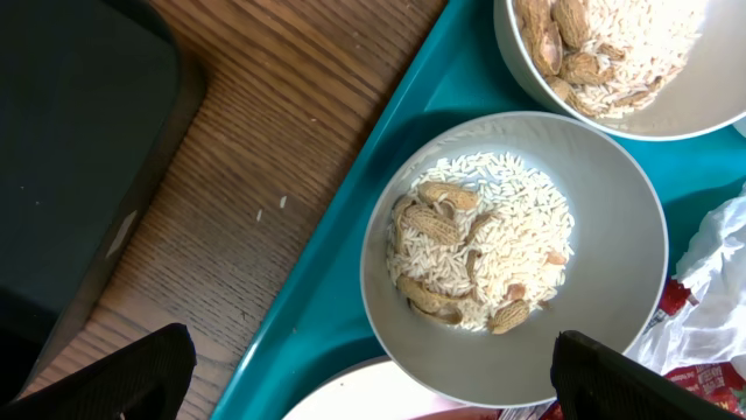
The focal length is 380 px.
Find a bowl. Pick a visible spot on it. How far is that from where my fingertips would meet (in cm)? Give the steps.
Where the fingertips would meet: at (370, 344), depth ≈ 9.5 cm
Bowl: at (485, 369), depth ≈ 17.2 cm
Forward = object depth − fingertip depth = 17.2 − 9.5 = 7.7 cm
Right of the fingertips ≈ 5.2 cm
Down from the fingertips ≈ 3.8 cm
Total distance = √(forward² + right² + down²) = √(7.7² + 5.2² + 3.8²) = 10.0 cm
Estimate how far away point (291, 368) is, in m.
0.201
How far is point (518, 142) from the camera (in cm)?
16.6
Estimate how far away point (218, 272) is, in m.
0.194
